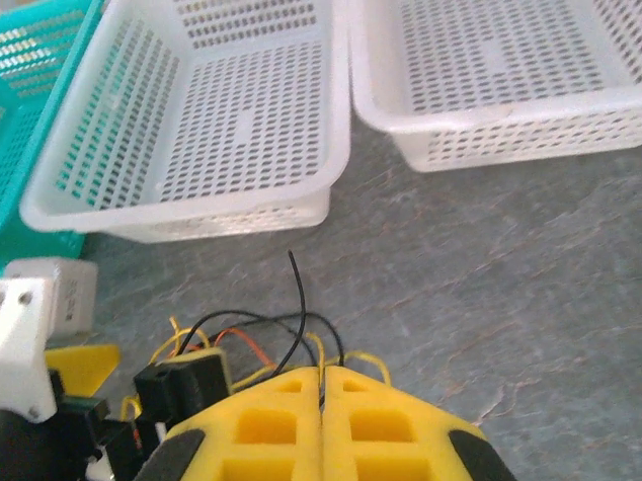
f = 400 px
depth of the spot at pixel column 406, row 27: 45 cm.
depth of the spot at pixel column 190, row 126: 46 cm.
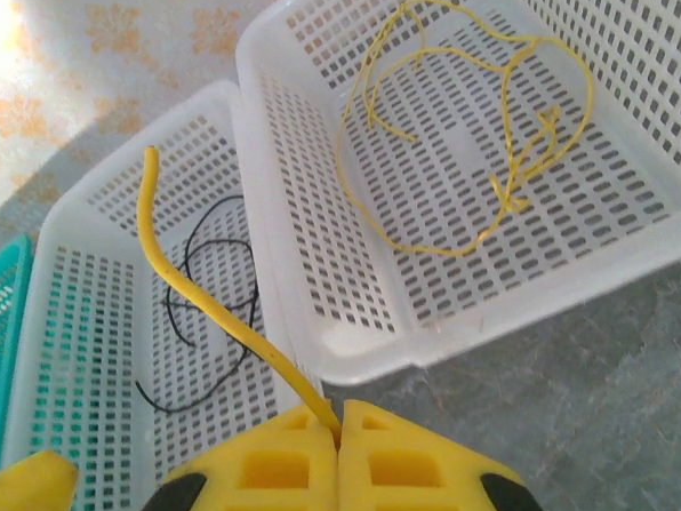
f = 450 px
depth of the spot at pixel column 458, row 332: 20 cm.
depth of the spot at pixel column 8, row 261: 48 cm.
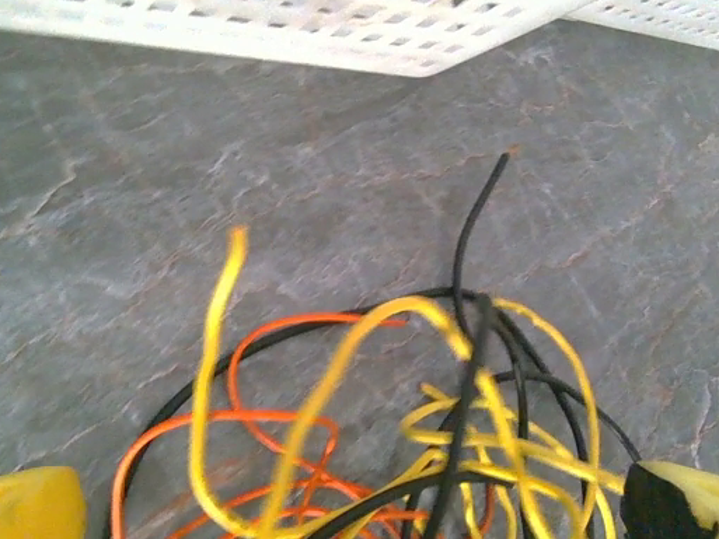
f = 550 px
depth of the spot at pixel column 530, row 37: 27 cm.
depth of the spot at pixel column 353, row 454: 17 cm.
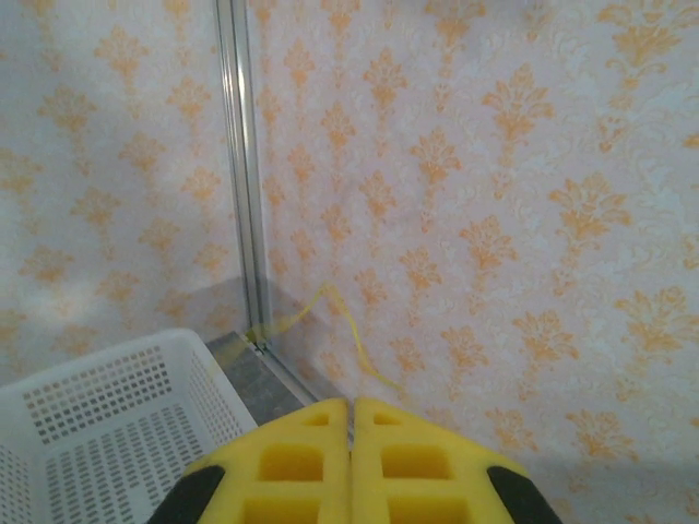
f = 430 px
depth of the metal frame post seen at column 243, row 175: 65 cm.
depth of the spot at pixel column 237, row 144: 62 cm.
